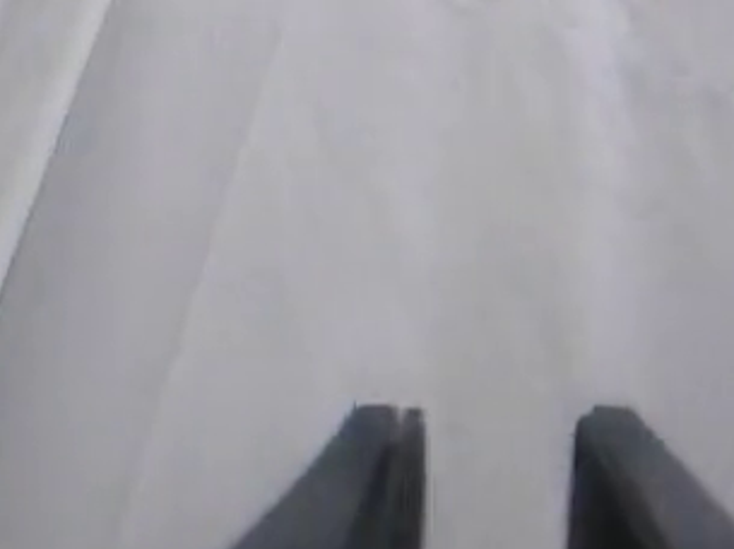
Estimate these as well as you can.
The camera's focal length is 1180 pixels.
farther one between point x=477, y=189 and point x=196, y=506: point x=477, y=189
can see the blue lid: False.
estimated depth of point x=282, y=266 (cm): 52.6
